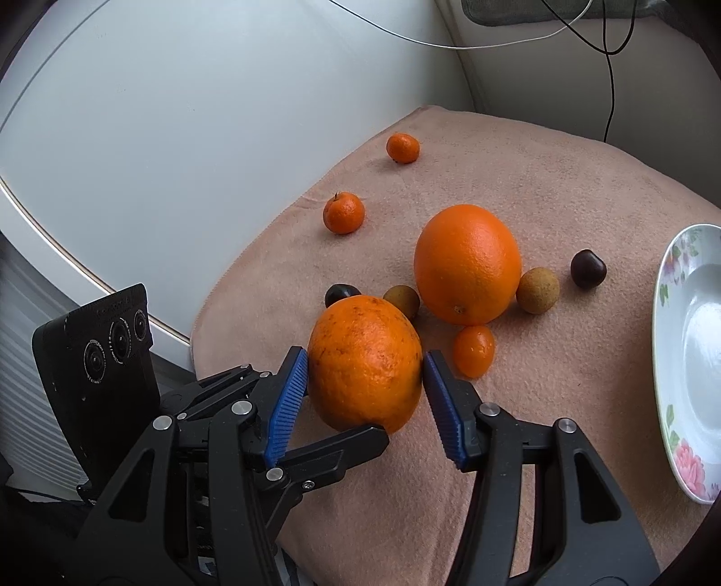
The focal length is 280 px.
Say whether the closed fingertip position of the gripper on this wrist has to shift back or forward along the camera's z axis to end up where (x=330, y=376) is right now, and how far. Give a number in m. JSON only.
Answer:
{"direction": "back", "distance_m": 0.022}

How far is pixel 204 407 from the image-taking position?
13.0 cm

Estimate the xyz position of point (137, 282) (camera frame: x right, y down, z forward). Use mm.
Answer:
(-258, -3, 243)

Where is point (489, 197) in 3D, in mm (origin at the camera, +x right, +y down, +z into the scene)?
(108, -75, 210)

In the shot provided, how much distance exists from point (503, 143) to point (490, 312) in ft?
0.698

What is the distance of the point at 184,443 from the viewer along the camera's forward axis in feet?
0.197

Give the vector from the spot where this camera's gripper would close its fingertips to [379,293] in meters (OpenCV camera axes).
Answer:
(0.012, -0.030, 0.077)

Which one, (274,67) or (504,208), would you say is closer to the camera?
(504,208)

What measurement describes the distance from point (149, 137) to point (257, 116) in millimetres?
122

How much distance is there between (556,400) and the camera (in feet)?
0.367

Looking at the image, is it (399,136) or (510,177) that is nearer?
(510,177)

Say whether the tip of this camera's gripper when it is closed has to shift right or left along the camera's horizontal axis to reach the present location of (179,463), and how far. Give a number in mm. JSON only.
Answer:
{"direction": "left", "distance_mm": 54}

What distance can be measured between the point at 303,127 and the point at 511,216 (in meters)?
0.247

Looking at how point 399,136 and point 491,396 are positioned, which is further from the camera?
point 399,136

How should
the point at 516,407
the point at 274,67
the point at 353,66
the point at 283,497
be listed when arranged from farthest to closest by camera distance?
the point at 353,66 → the point at 274,67 → the point at 516,407 → the point at 283,497

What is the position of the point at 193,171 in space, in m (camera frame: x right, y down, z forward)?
(-0.178, -0.119, 0.236)

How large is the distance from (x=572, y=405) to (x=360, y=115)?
37.6 centimetres

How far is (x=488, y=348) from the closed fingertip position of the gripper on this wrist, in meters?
0.066

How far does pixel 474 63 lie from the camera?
0.335 meters

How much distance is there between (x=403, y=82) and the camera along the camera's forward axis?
0.324m

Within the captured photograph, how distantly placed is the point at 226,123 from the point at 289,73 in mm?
91

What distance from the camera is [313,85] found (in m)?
0.262

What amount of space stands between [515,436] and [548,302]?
99 millimetres

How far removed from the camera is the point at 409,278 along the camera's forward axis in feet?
0.665

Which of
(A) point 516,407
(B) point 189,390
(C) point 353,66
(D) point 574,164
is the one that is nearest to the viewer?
(A) point 516,407

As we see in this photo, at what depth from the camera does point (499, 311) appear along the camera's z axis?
0.442 ft

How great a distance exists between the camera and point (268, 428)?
7.0cm
